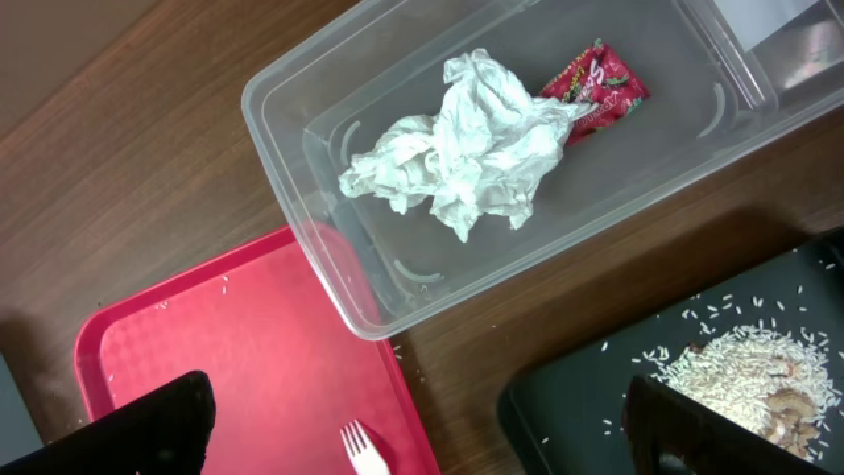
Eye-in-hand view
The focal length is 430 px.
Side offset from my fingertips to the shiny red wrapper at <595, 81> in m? 0.126 right
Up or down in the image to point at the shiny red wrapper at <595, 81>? up
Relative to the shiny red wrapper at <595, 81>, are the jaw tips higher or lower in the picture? Lower
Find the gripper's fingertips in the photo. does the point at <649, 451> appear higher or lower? Lower
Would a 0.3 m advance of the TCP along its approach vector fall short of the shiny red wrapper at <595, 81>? No
